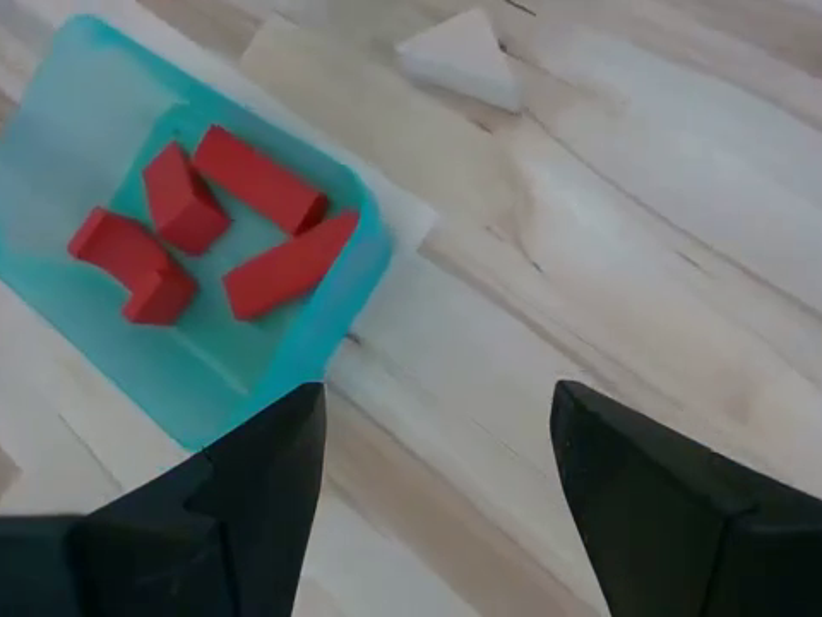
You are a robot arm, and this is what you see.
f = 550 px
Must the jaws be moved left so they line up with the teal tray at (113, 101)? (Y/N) Y
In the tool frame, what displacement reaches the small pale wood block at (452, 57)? It's 0.019 metres to the right, 0.077 metres up and 0.200 metres forward.
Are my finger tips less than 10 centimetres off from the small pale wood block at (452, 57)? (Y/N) N
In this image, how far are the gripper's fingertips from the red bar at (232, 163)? It's 0.216 metres.
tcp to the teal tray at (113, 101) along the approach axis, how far That'd be 0.217 metres.
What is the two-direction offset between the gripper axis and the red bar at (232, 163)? To line the gripper up with the red bar at (232, 163) in its own frame, it should move 0.093 metres to the left and 0.027 metres up.
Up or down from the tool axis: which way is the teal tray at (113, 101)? In the gripper's frame, the vertical direction toward the teal tray at (113, 101) is up.
